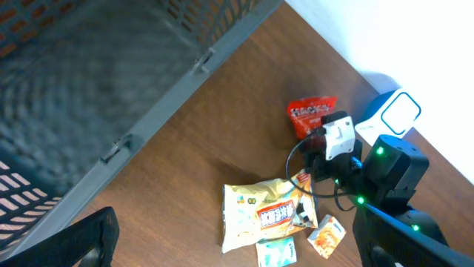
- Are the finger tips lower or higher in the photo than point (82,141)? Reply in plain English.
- The finger tips are lower in the photo.
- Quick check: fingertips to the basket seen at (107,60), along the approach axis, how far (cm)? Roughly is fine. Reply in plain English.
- Something like 37 centimetres.
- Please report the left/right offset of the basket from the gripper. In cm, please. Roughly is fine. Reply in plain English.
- It comes to 23 centimetres to the left.
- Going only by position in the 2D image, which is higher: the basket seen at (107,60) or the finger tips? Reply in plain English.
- The basket seen at (107,60) is higher in the 2D image.
